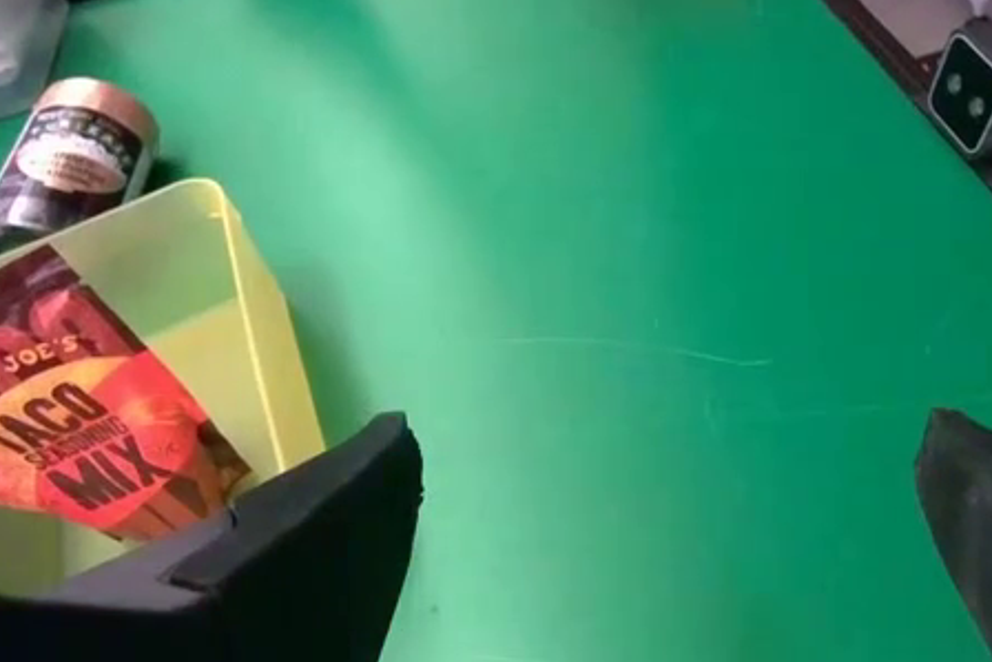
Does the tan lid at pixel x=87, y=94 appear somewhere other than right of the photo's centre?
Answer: Yes
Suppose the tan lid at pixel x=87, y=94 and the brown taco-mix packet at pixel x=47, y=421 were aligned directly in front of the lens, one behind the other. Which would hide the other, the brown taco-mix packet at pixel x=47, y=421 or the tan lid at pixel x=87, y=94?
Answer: The brown taco-mix packet
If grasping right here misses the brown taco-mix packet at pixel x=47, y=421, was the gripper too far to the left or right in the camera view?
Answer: Right
